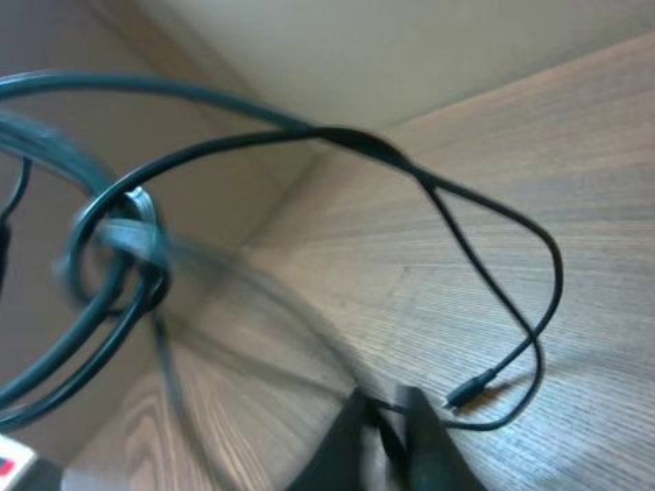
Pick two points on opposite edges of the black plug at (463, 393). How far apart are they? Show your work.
Physical size ≈ 4.0 cm
Endpoints: (445, 407), (494, 372)
Size in pixels = √((494 − 445)² + (407 − 372)²) = 60 px
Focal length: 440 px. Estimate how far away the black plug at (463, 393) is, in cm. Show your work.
Distance = focal length × physical size / size in pixels = 440 × 4.0 / 60 = 29.3 cm
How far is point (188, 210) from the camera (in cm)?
89.7
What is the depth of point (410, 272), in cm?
42.1
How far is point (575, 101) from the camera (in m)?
0.415
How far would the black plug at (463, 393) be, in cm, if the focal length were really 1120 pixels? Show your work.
Distance = focal length × physical size / size in pixels = 1120 × 4.0 / 60 = 74.7 cm
